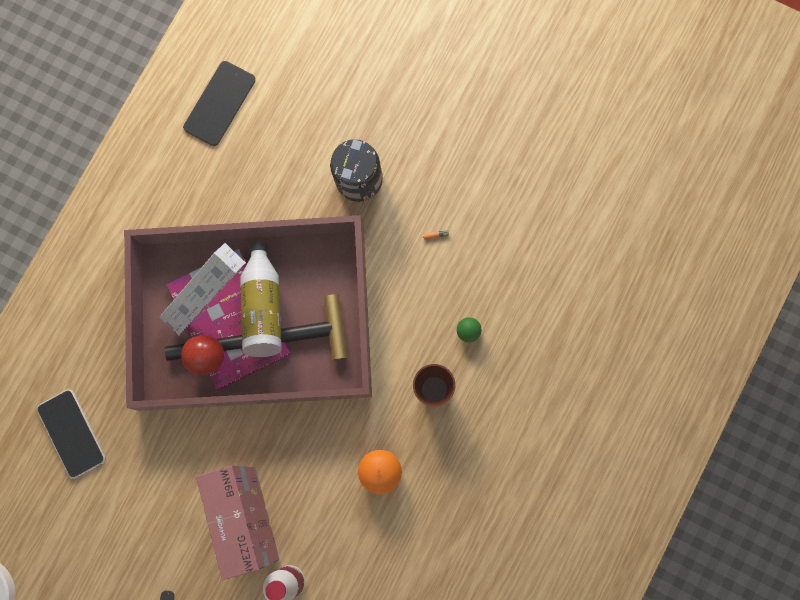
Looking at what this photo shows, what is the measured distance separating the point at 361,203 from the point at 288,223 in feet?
0.49

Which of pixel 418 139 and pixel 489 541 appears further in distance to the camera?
pixel 418 139

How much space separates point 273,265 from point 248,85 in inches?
13.02

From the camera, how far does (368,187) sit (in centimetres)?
181.2

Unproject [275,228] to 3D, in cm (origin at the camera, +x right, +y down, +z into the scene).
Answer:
(-21.1, -12.1, 182.2)

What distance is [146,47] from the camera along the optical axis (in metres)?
2.91

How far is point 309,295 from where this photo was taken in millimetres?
1860

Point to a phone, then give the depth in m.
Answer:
(71, 434), 1.831 m

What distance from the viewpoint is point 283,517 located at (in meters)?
1.80

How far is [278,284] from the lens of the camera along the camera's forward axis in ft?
5.95

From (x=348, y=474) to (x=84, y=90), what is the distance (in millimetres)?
1579

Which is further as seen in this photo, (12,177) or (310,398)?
(12,177)

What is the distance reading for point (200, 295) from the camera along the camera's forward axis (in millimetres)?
1748

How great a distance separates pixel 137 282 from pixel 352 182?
0.41 m

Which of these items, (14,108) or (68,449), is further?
(14,108)

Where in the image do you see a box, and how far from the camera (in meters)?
(237, 520), 1.600 meters

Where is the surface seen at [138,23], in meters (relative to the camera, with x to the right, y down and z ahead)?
(-0.709, -0.750, 2.922)

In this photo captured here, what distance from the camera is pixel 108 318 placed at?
1.87m

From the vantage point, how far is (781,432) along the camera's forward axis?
2677 millimetres
